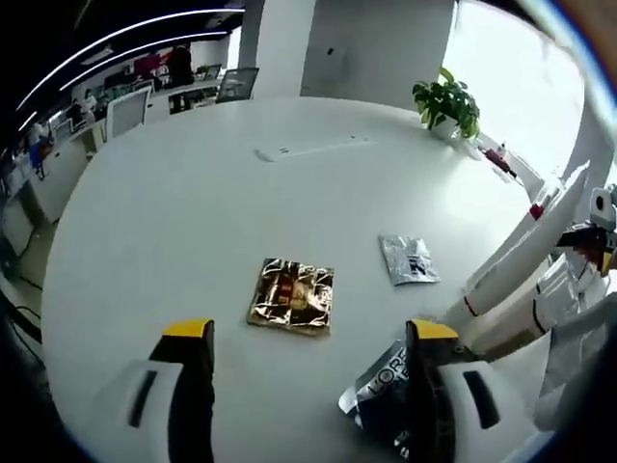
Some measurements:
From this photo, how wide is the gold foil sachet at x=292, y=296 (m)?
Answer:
0.063 m
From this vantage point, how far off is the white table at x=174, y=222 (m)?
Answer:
0.194 m
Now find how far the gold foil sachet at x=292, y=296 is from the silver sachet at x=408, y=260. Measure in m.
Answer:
0.124 m
